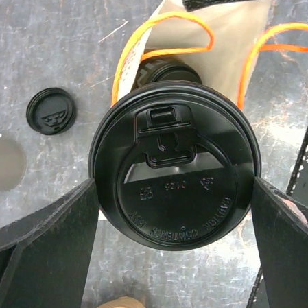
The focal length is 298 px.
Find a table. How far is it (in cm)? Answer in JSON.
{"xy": [55, 42], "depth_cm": 59.0}
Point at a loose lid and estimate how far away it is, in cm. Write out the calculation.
Location: (49, 112)
Edges: (26, 111), (76, 111)
Apparent size = 76 - 26 = 50 px
Actual size ≈ 9.6 cm
Distance = focal length · actual size / apparent size = 298 · 9.6 / 50 = 57.2 cm
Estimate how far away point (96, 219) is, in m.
0.14
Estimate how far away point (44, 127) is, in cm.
55.6
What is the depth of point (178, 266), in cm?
50.9
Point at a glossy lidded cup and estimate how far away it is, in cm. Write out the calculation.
Location: (178, 208)
Edges: (148, 246), (198, 84)
Apparent size = √((198 - 148)² + (246 - 84)²) = 170 px
Actual size ≈ 8.6 cm
Distance = focal length · actual size / apparent size = 298 · 8.6 / 170 = 15.1 cm
